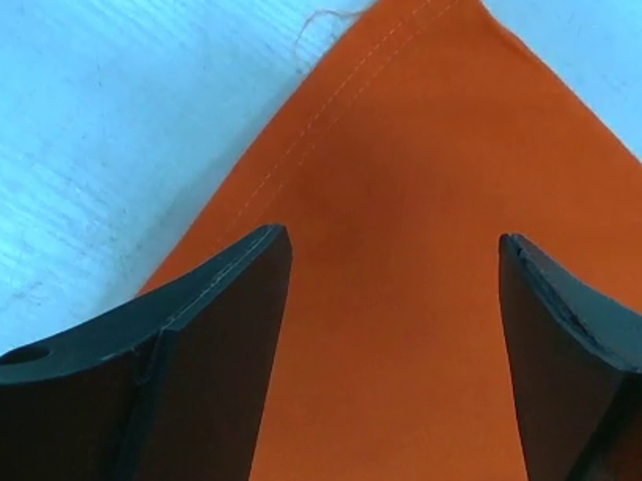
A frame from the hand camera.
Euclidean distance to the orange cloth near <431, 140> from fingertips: 9 cm.
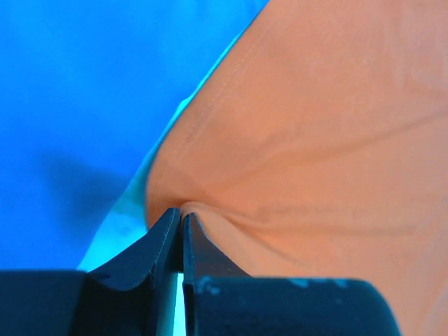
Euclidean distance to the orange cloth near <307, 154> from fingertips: 13 cm.
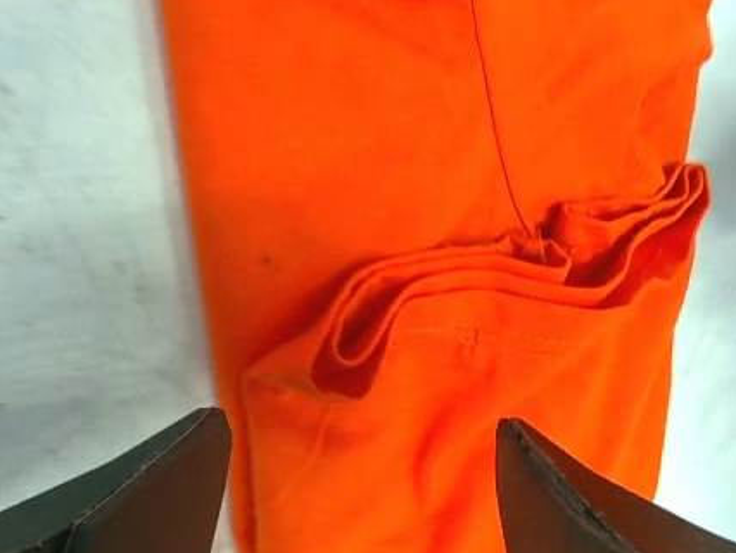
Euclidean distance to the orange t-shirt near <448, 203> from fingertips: 8 cm.
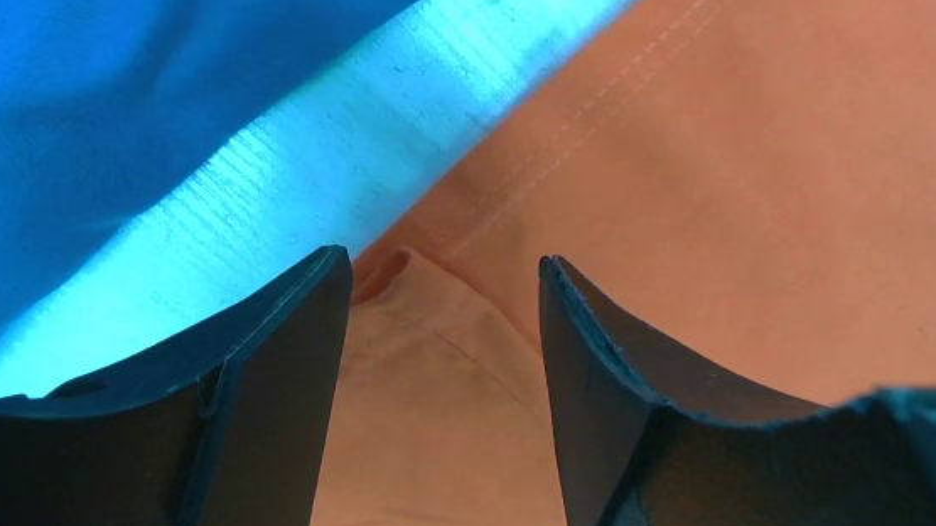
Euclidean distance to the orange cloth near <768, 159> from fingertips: 9 cm.
